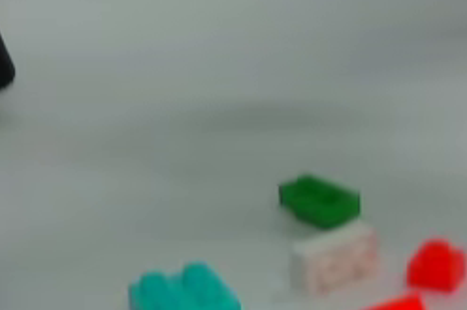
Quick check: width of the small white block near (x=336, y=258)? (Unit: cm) roughly 1.9 centimetres
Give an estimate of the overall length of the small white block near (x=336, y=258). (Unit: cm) roughly 3.4 centimetres
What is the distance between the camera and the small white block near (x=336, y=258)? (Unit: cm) roughly 40.0 centimetres
